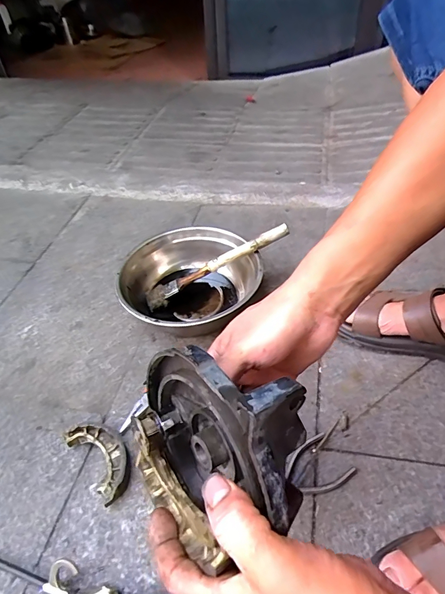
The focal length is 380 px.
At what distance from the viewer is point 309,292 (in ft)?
0.961

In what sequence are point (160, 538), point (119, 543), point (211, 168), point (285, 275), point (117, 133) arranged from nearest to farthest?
point (160, 538) < point (119, 543) < point (285, 275) < point (211, 168) < point (117, 133)

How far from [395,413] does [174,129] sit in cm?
107.0

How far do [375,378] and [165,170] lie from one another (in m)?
0.758

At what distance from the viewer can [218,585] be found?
216 mm

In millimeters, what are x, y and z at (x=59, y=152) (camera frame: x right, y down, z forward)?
(-481, -426, 1116)

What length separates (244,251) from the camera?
66.2 centimetres

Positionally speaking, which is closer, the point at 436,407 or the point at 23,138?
the point at 436,407

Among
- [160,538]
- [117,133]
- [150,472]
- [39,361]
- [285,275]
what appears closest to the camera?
[160,538]

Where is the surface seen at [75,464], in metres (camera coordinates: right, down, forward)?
(-0.197, 0.224, 0.506)

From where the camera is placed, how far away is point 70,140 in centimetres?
118.0

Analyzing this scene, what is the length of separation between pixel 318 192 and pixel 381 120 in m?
0.433

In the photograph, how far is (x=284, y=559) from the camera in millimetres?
187

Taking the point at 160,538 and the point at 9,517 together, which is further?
the point at 9,517

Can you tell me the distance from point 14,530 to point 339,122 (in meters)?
1.251

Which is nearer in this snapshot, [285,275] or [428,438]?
[428,438]

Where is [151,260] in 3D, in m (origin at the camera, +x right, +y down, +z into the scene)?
(-0.139, -0.072, 0.746)

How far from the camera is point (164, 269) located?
0.715 meters

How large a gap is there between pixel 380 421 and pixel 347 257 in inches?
12.25

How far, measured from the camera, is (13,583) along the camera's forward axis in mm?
417

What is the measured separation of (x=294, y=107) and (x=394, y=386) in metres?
1.121

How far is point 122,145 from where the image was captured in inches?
45.55

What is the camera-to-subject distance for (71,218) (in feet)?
2.980
